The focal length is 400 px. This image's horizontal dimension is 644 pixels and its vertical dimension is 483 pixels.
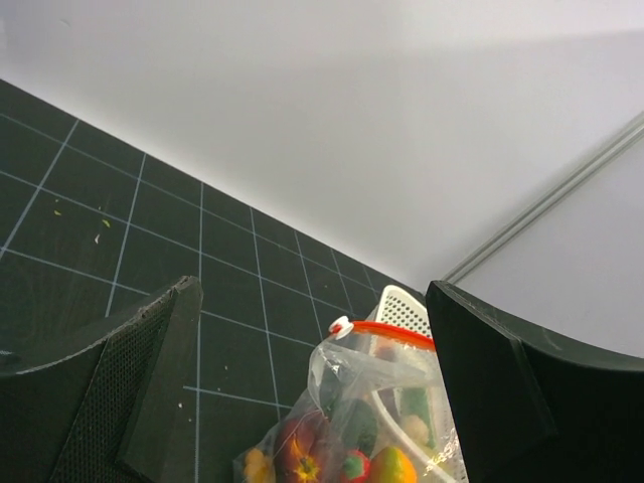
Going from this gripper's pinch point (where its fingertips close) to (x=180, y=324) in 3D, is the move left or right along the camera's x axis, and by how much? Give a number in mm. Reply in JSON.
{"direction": "left", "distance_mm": 42}

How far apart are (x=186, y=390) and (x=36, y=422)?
0.372 m

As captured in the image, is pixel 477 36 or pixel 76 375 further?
pixel 477 36

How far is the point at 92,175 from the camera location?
525 millimetres

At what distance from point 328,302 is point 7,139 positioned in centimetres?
51.3

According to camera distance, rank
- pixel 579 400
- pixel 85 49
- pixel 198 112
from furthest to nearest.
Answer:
pixel 198 112, pixel 85 49, pixel 579 400

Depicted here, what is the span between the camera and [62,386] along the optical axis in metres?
0.068

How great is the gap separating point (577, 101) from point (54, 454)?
992mm

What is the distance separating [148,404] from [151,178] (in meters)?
0.575

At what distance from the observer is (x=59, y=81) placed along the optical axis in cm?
57.3

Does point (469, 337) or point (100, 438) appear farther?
point (469, 337)

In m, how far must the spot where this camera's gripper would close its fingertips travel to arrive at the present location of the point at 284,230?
0.642

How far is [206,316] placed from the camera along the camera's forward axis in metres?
0.491

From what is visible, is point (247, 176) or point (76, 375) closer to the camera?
point (76, 375)

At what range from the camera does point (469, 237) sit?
100.8 centimetres

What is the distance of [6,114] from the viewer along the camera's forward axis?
49.7 centimetres

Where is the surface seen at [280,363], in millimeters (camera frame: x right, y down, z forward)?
(-56, 158, 520)

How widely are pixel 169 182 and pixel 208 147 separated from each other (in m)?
0.101

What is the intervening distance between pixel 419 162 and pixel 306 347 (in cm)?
45.6

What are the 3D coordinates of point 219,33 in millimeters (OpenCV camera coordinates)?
(-153, -311, 581)

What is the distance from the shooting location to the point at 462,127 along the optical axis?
78.5cm

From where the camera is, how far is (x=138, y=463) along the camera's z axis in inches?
3.74

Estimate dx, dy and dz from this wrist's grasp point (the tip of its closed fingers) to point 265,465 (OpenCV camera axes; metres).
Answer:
(-0.049, 0.184, 0.208)

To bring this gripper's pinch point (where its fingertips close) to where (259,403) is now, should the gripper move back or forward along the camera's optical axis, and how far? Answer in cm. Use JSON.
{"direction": "forward", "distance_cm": 30.2}

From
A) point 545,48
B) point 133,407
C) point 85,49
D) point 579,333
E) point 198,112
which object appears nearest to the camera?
point 133,407

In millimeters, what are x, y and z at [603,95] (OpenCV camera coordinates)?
(583, -309, 813)

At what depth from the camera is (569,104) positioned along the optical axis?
0.807m
